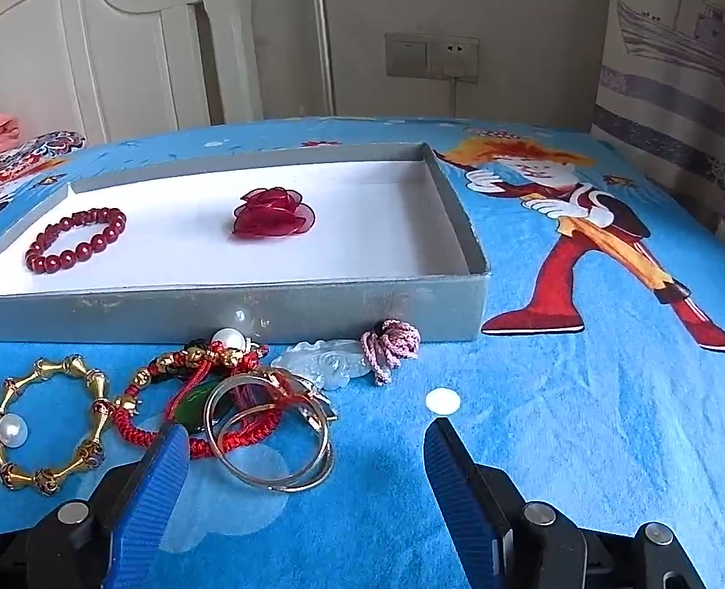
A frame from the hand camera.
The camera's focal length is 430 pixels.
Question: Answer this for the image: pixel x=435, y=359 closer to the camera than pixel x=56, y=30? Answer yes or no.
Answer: yes

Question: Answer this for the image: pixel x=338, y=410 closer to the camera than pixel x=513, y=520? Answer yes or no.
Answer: no

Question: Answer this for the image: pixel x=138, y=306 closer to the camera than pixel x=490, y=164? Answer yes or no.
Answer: yes

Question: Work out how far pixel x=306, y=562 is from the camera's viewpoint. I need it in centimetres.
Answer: Close to 10.2 cm.

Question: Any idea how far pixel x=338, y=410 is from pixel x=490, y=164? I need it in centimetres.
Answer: Around 28.8 cm, point to point.

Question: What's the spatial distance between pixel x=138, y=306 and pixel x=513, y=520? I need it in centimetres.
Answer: Around 15.6 cm, point to point.

